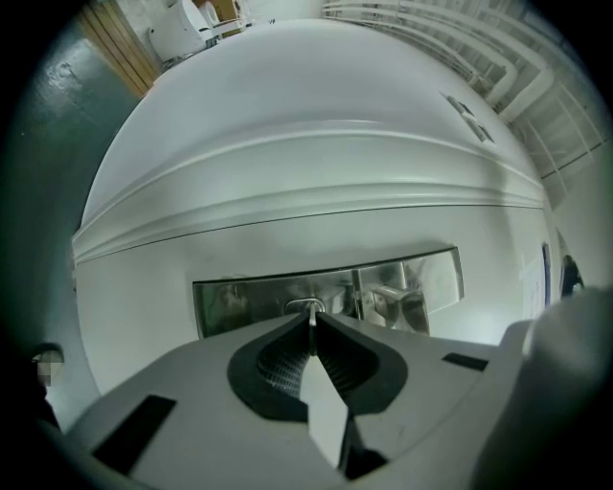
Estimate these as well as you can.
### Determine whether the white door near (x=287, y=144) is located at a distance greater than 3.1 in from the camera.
yes

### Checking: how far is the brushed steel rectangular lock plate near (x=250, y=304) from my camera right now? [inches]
I'd estimate 5.2 in.

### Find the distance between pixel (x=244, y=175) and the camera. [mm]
About 146 mm from the camera.

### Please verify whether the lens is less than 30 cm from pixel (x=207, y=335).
yes

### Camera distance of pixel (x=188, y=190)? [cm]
About 14.7 cm from the camera.

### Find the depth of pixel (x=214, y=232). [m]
Its depth is about 0.148 m.

